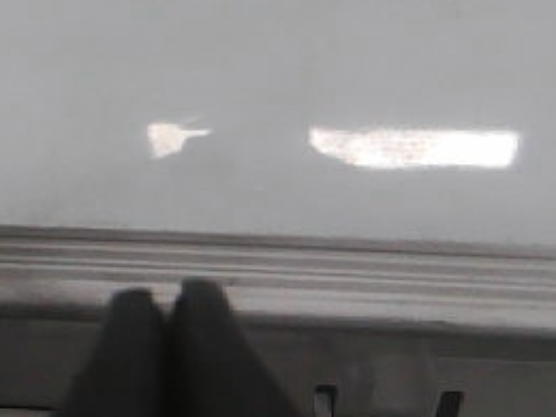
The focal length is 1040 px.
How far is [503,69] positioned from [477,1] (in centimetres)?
1.6

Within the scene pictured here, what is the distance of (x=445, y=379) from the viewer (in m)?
0.33

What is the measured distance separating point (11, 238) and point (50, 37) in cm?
4.6

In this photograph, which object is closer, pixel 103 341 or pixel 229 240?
pixel 103 341

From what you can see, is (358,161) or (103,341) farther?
(358,161)

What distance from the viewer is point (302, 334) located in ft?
0.78

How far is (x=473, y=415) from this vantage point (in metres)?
0.35

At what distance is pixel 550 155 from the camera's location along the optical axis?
0.23m

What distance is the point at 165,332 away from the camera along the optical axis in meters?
0.10

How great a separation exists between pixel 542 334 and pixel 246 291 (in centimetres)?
6.2

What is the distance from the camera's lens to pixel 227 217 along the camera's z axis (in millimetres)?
232

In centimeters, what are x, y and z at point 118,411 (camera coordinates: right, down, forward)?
(-1.3, 1.7, 8.8)

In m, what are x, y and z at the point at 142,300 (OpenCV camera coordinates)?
(-0.014, 0.009, 0.109)

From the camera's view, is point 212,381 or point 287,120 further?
point 287,120

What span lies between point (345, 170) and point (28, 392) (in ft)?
0.58

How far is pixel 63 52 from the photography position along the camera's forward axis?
226 mm

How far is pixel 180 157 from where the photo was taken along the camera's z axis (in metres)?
0.23

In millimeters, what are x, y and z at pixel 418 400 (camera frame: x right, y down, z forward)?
(43, 60, 347)

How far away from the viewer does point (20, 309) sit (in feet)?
0.76

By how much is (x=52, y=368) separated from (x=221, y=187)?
144 millimetres
